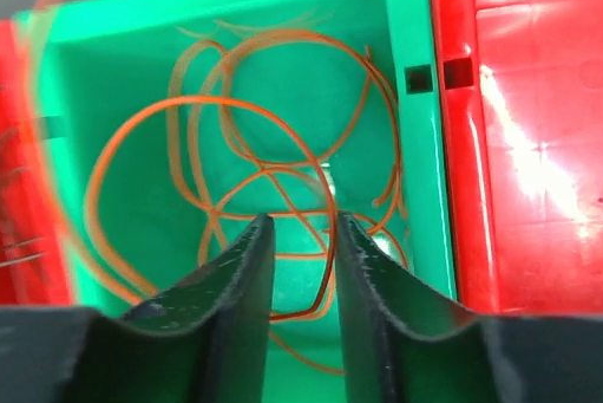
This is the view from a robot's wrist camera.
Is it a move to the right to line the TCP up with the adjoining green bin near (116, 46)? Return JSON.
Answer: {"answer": false}
